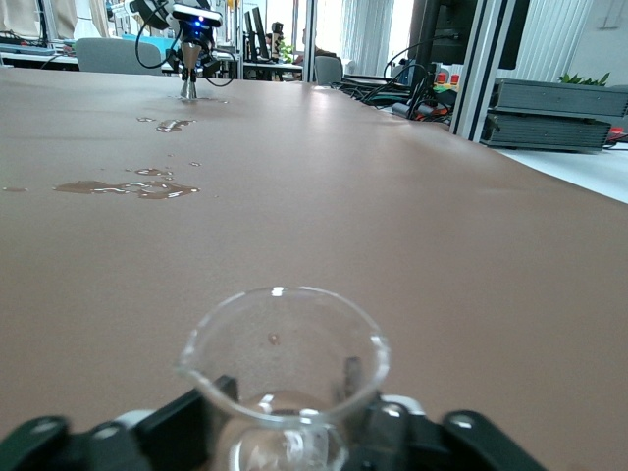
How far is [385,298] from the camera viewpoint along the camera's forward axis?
0.744 ft

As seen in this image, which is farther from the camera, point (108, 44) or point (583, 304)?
point (108, 44)

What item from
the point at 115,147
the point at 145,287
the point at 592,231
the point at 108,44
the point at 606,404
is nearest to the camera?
the point at 606,404

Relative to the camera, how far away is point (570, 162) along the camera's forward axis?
658 millimetres

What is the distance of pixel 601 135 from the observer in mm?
731

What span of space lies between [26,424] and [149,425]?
66 millimetres

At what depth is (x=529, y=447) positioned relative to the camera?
0.145 meters

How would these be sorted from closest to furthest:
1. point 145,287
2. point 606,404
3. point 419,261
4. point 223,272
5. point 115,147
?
point 606,404
point 145,287
point 223,272
point 419,261
point 115,147

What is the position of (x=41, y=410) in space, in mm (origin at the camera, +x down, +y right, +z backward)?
(66, -105, -144)

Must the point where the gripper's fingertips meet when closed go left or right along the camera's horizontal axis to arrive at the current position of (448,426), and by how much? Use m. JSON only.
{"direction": "right", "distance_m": 0.047}

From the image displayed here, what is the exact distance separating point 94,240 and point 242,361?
0.561 ft

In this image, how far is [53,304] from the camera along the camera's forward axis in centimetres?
19.9

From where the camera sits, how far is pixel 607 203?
424 mm

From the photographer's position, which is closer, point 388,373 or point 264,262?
point 388,373

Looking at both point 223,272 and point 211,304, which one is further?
point 223,272

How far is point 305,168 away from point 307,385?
339 mm

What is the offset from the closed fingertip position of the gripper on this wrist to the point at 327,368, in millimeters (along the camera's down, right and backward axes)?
(-4, 15, 3)

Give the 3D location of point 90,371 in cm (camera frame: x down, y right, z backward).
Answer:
(5.8, -9.7, -16.2)

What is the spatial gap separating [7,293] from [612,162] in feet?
2.840

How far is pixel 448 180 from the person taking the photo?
0.459 metres

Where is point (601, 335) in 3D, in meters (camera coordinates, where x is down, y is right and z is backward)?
(0.055, 0.160, -0.211)

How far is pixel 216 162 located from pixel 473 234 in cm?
30.1

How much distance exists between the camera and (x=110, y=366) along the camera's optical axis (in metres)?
0.165

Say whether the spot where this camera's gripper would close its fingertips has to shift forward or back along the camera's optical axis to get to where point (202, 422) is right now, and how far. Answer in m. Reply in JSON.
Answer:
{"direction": "back", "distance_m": 0.043}

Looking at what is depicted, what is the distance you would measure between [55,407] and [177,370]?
0.045m

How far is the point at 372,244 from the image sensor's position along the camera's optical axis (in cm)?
29.1

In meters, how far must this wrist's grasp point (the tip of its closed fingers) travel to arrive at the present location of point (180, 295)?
0.088
